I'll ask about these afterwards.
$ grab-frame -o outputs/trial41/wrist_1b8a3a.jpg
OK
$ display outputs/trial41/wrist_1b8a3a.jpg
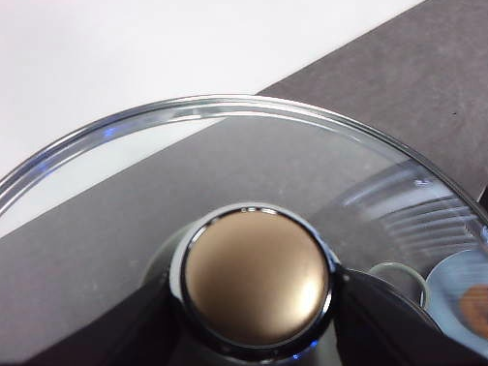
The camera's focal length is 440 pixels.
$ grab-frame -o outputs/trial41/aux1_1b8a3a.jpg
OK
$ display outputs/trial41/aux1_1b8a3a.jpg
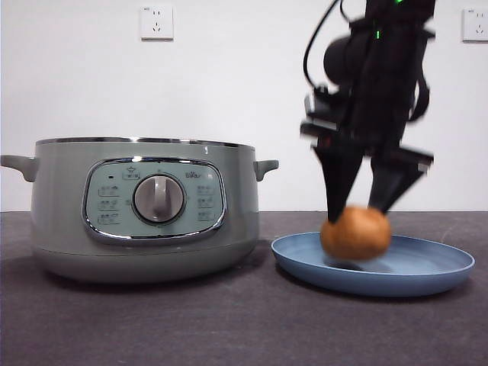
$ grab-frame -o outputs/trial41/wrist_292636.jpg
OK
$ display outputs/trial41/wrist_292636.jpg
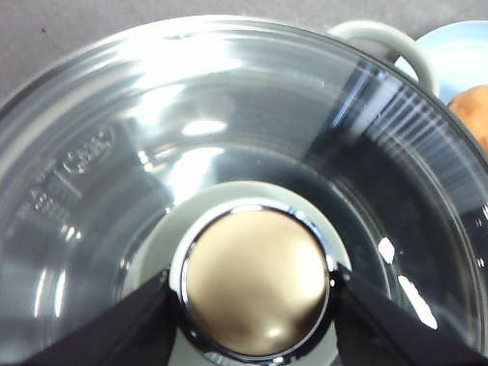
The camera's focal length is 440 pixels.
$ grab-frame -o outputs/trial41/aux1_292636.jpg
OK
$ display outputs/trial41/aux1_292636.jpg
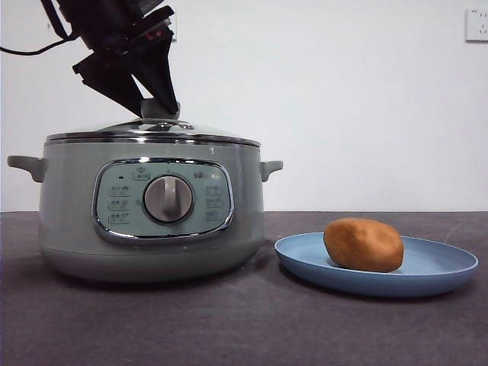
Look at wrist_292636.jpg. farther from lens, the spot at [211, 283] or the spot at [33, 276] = the spot at [33, 276]
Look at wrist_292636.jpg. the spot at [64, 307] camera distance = 18.9 centimeters
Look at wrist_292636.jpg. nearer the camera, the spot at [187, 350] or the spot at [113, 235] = the spot at [187, 350]
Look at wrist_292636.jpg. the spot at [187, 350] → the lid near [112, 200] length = 9.1 centimeters
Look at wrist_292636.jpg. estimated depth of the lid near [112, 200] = 19.7 centimeters
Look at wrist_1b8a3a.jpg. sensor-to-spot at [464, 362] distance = 7.6 centimeters
